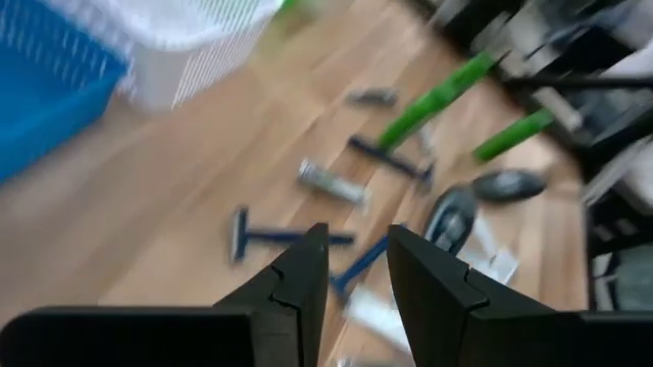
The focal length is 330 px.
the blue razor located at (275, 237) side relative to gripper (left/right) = Left
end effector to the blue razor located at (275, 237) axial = 15 centimeters
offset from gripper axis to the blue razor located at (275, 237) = Left by 5 centimeters, down by 8 centimeters
